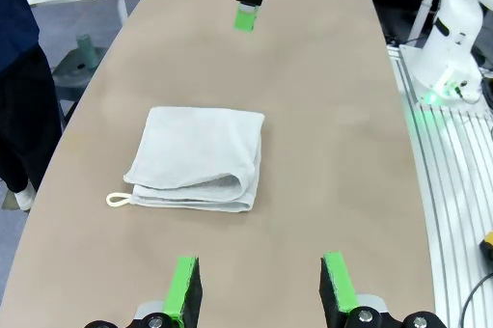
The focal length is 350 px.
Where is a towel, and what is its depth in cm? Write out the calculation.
Pixel: (199, 159)
Edge pixels: (137, 154), (260, 162)
Apparent size = sqrt((260 - 137)^2 + (162 - 154)^2) = 123 px
Physical size ≈ 19.1 cm
Distance = focal length * physical size / apparent size = 350 * 19.1 / 123 = 54.3 cm
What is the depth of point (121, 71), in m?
0.626
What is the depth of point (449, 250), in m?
0.607
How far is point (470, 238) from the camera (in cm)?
62.0
